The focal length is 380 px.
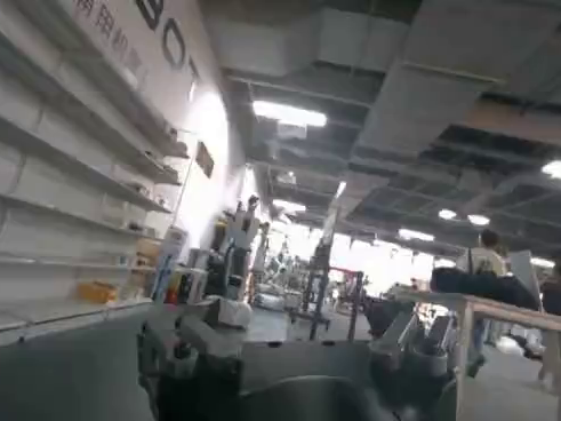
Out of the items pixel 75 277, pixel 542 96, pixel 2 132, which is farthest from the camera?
pixel 542 96

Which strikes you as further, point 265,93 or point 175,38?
point 265,93

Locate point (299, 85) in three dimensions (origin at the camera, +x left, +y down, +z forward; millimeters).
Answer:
(-277, -1791, 5468)

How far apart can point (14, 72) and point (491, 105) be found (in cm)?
498.5

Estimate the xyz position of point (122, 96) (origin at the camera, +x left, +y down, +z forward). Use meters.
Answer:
(1.128, -0.810, 2.699)

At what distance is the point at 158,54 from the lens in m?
3.420

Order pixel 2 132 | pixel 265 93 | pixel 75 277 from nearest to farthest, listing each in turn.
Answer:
pixel 2 132 → pixel 75 277 → pixel 265 93

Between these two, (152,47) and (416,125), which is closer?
(152,47)

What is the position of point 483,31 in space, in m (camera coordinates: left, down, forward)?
(-1.713, -1.503, 3.199)

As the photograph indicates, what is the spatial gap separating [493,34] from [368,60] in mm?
1717

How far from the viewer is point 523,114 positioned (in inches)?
185.92

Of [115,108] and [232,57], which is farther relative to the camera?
[232,57]

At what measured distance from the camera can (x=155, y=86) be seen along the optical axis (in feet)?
11.560

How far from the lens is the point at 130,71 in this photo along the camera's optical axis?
3.005m

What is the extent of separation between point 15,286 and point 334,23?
397.0 cm

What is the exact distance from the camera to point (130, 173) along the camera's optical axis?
3.309m

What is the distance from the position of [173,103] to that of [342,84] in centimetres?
251.7

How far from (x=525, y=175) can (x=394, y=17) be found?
3602 mm

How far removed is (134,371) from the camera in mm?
1897

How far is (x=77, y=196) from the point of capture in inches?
102.29

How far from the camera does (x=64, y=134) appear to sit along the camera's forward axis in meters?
2.328

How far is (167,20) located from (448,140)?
4235mm

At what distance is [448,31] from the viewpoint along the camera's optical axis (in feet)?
10.955
